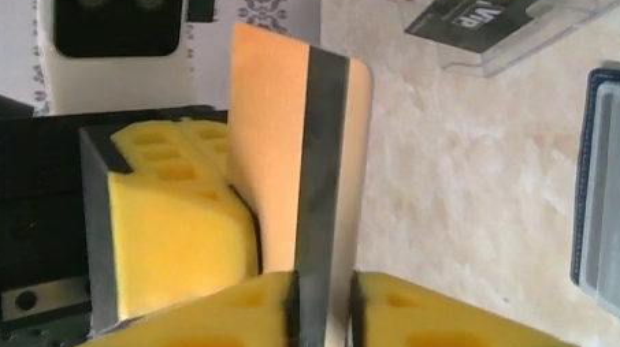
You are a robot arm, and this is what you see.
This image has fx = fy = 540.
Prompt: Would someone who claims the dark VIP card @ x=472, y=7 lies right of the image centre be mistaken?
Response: no

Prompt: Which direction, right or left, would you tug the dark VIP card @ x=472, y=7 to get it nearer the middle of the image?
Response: left

